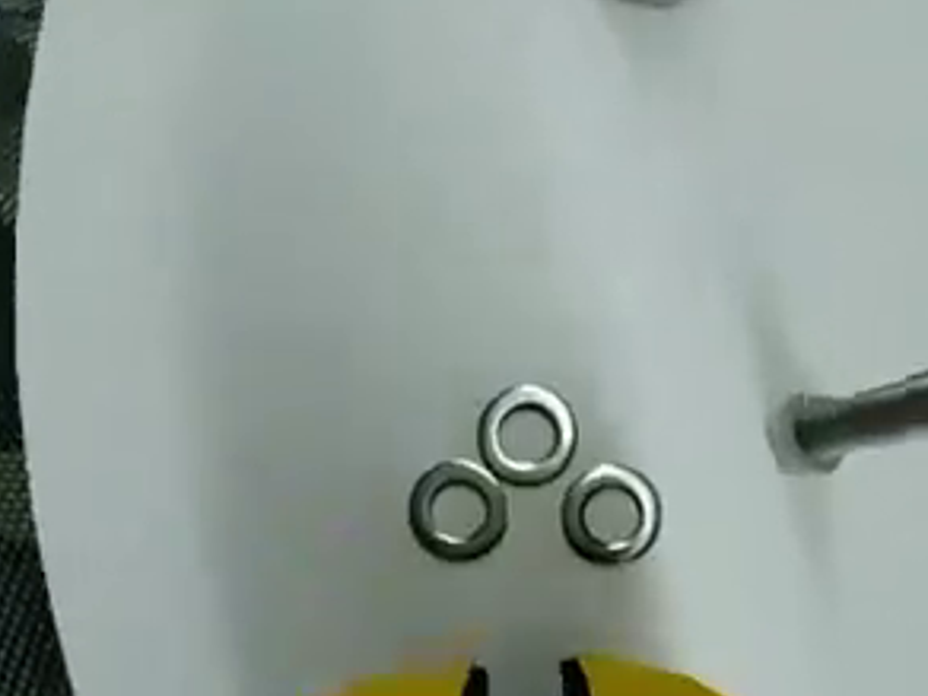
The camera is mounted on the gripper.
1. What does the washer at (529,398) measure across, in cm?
1.9 cm
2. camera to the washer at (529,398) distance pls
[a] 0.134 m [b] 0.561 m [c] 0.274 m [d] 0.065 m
[a] 0.134 m
